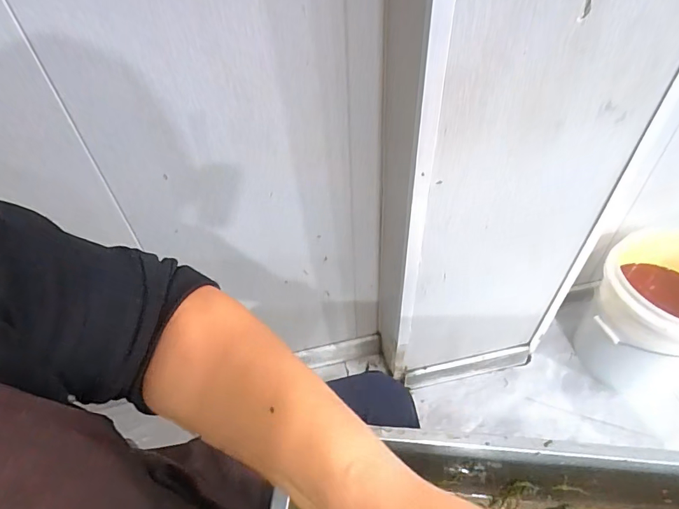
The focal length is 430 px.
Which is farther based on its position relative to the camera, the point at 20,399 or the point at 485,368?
the point at 485,368

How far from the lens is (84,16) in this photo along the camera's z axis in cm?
51.2

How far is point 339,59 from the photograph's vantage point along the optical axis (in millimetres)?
599

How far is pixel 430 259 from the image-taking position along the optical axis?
786 mm

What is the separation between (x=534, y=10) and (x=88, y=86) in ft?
1.830

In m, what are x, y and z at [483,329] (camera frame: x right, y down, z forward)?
(0.339, 0.178, 1.014)

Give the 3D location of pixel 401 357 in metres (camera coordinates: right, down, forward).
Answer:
(0.147, 0.243, 1.013)

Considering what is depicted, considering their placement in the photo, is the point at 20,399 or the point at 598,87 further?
the point at 598,87

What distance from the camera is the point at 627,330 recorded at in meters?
0.960

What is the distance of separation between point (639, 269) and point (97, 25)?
1.249 meters

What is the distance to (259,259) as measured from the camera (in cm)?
87.6

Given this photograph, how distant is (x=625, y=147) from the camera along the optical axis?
0.666 meters

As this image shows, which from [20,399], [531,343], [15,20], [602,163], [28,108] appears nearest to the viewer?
[20,399]

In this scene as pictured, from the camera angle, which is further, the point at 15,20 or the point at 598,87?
the point at 598,87

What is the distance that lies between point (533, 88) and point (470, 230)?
25.0 cm

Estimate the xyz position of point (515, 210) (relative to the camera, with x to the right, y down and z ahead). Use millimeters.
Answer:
(294, -74, 719)

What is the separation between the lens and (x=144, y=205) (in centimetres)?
71.6

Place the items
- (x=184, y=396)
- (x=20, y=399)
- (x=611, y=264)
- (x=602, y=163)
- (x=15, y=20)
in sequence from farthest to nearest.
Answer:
(x=611, y=264) > (x=602, y=163) > (x=15, y=20) > (x=184, y=396) > (x=20, y=399)

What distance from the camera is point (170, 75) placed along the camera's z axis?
58.7 centimetres

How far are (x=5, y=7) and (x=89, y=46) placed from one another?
84mm

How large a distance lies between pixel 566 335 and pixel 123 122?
1.162 meters

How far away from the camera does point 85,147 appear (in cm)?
62.6

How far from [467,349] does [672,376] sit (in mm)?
503
